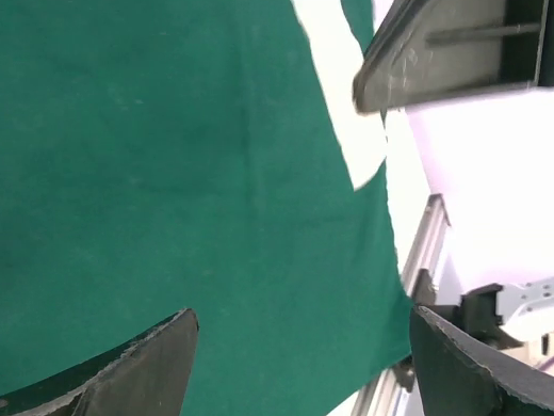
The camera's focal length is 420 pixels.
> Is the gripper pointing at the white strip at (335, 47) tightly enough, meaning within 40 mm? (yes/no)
No.
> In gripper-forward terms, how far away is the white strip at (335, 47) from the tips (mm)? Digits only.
70
